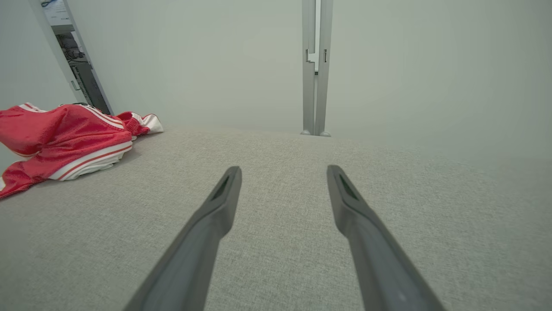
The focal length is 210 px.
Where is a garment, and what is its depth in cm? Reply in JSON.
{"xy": [64, 138], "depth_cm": 32.8}
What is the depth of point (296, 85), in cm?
69.1
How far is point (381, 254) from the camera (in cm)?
6.4
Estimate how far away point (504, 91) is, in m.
0.51
